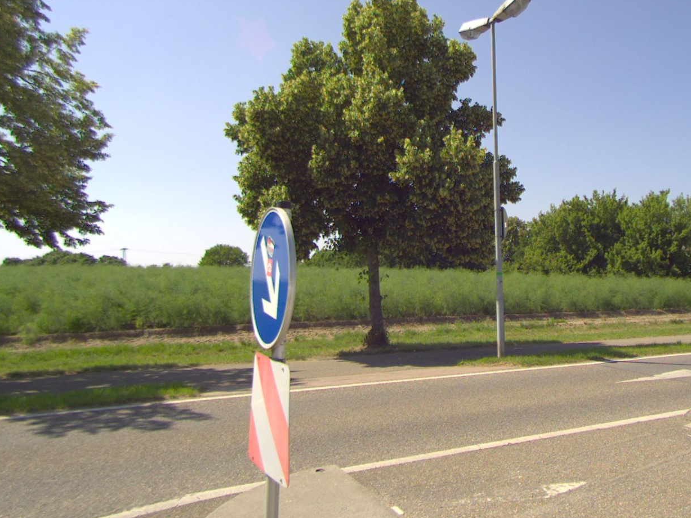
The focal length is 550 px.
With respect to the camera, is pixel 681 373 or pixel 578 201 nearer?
pixel 681 373

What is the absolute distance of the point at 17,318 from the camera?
1822 centimetres

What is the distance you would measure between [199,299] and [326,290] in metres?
5.23

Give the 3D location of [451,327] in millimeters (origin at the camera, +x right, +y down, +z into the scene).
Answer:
(3693, 2274, 18814)

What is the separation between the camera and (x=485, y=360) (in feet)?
31.0

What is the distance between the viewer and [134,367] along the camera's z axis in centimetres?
1119

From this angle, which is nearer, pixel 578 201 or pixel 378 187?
pixel 378 187

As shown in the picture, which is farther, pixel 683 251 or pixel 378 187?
pixel 683 251

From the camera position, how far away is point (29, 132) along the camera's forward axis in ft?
30.5

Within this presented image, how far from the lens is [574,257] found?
69587 millimetres

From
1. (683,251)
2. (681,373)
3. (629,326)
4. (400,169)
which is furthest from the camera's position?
(683,251)

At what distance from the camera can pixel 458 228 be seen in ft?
37.7

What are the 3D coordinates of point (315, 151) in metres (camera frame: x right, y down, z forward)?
(-0.59, -2.15, 11.83)

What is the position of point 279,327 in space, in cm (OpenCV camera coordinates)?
(-26, 27, 233)

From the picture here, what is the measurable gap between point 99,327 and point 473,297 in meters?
13.3

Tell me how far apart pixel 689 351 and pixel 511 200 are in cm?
630

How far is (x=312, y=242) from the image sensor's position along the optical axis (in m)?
13.1

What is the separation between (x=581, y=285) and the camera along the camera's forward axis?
2604 centimetres

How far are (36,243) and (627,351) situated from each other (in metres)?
11.7

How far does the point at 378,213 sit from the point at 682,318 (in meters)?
16.6

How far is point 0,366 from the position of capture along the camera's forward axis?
11497 mm

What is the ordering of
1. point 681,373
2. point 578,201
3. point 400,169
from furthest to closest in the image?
point 578,201, point 400,169, point 681,373

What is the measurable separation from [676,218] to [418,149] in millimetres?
62396
